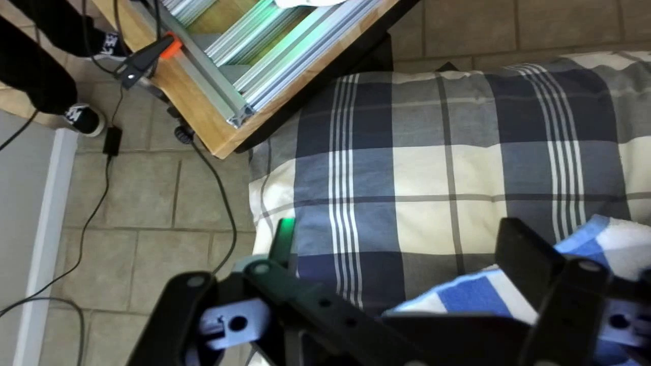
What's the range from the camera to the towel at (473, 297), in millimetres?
495 millimetres
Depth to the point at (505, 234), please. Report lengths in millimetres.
152 millimetres
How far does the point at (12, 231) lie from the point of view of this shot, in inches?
51.2 inches
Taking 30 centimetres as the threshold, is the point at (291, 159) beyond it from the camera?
Yes
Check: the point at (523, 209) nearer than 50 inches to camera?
Yes
